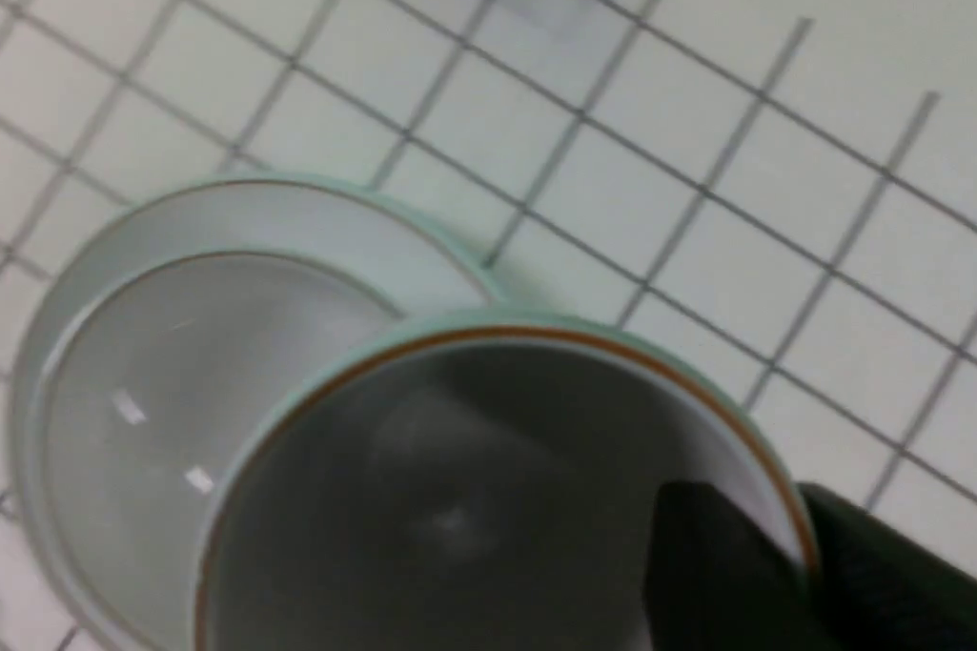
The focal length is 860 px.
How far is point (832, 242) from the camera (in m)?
0.29
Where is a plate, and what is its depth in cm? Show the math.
Position in the image: (250, 275)
Edges: (37, 557), (364, 193)
Size in the image = √((364 - 37)² + (557 - 193)²) = 489 px
Real size ≈ 15.9 cm
Depth = focal length · real size / size in the image = 860 · 15.9 / 489 = 28.0 cm
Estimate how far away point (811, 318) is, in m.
0.29
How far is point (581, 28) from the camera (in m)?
0.30
